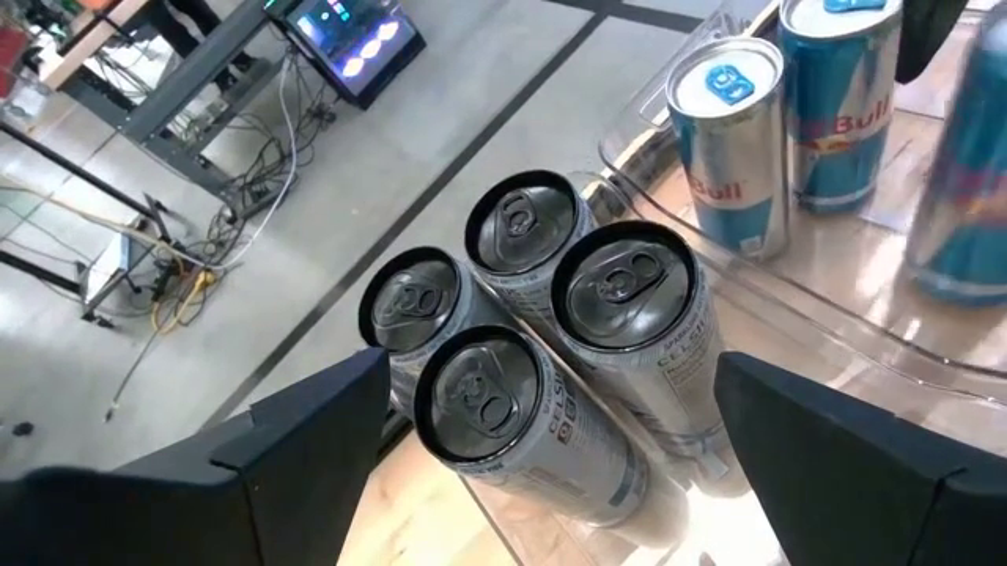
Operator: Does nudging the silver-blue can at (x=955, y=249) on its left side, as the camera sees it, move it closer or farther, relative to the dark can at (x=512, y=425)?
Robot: Farther
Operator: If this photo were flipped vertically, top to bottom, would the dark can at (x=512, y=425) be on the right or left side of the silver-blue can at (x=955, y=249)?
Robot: Left
